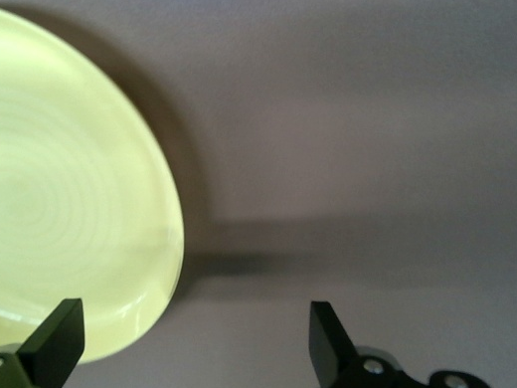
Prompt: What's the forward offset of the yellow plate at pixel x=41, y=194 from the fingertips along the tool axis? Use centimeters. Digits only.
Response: 2.7

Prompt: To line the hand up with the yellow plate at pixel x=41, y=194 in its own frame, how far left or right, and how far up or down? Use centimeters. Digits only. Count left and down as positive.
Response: 7.8, -4.6

